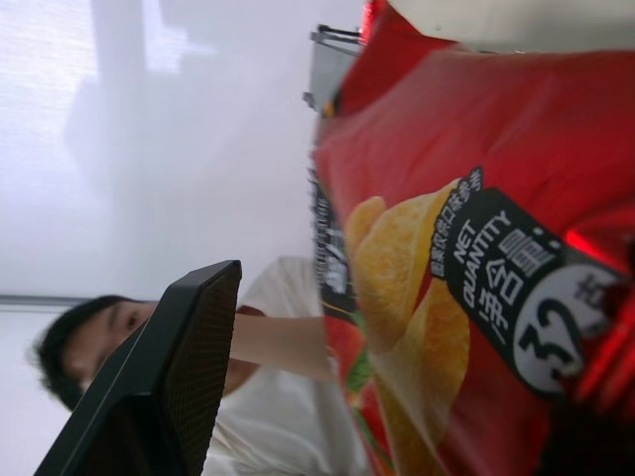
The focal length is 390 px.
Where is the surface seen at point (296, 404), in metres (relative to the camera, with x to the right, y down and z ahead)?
(-0.036, 0.280, 0.662)

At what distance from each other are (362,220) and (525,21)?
197 millimetres

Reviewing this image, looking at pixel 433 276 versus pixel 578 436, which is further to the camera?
pixel 433 276

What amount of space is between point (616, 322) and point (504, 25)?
0.834 feet

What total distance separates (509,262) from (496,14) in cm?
25.4

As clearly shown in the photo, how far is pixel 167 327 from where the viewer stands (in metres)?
0.07

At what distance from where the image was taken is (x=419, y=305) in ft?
0.28

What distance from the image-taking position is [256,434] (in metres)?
0.64

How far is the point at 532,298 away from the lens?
6.8 centimetres

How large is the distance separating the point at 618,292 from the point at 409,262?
42 millimetres

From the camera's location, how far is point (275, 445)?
2.092 feet

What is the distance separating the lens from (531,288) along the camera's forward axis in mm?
69

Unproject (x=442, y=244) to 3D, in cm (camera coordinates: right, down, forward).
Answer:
(2.6, 0.1, 8.2)

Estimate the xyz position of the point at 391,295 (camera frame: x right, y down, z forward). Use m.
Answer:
(0.018, 0.014, 0.097)

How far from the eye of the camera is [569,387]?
6.0cm

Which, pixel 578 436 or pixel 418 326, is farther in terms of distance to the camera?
pixel 418 326

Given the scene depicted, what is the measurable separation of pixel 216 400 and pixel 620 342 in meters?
0.07

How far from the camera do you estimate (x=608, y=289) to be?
2.28 inches

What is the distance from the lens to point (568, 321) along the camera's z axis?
6.2 cm

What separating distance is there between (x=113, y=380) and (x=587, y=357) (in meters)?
0.07
